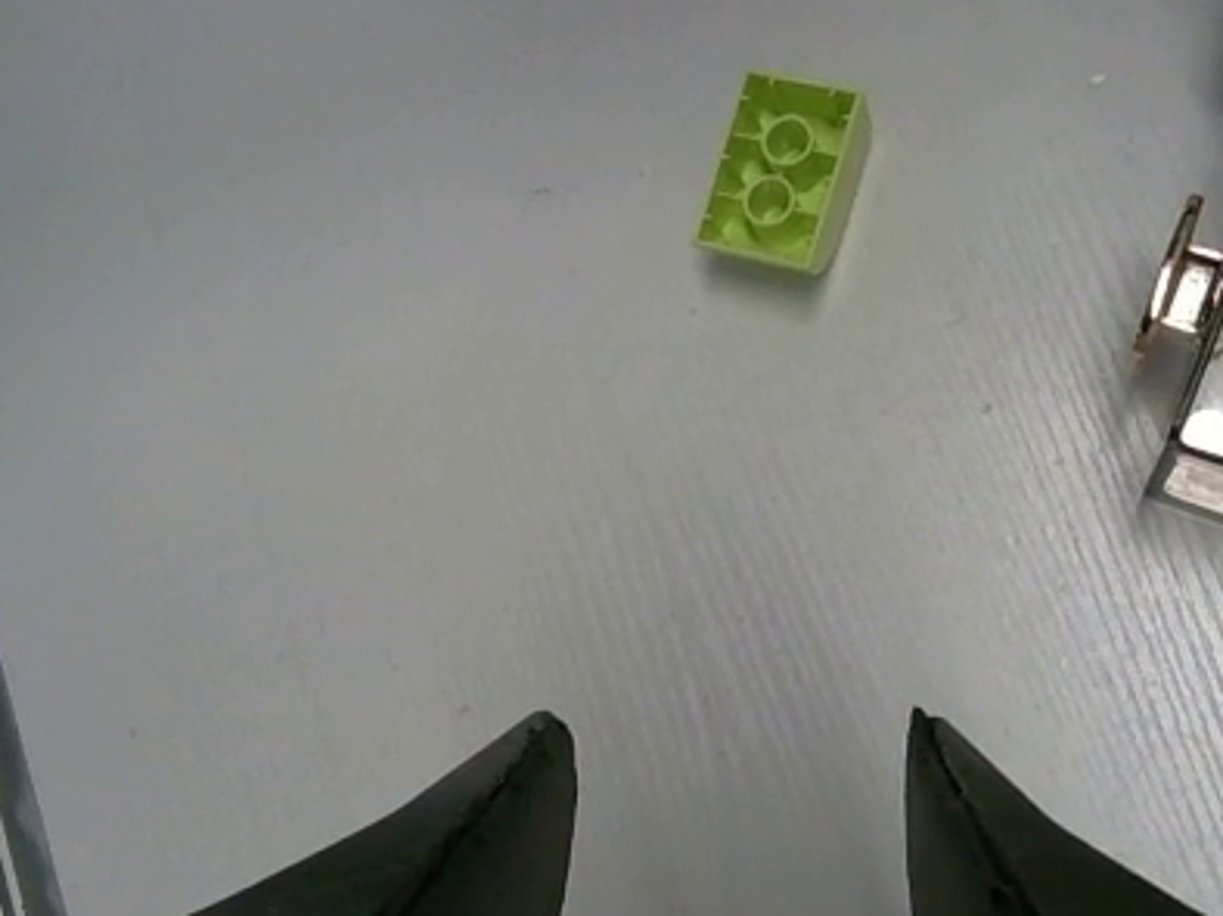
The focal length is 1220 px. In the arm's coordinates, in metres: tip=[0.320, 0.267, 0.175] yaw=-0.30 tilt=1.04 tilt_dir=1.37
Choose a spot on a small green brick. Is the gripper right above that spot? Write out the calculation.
Small green brick: pixel (799, 141)
Where the gripper would land: (874, 764)
Gap right in the picture ≈ -0.018 m
Gap up in the picture ≈ 0.159 m
Picture right, in the arm's axes = (cos(yaw), sin(yaw)) = (cos(-0.30), sin(-0.30)) = (0.955, -0.296)
Picture up, in the arm's axes = (-sin(yaw), cos(yaw)) = (0.296, 0.955)
Move = gap right · picture right + gap up · picture up = -0.018 · (0.955, -0.296) + 0.159 · (0.296, 0.955) = (0.030, 0.157) m
Target = tip + move = (0.320, 0.267) + (0.030, 0.157) = (0.350, 0.424) m
Length of the move = √(0.030² + 0.157²) = 0.160 m
Lined up (within 0.02 m)? 0.160 ≥ 0.02, so no
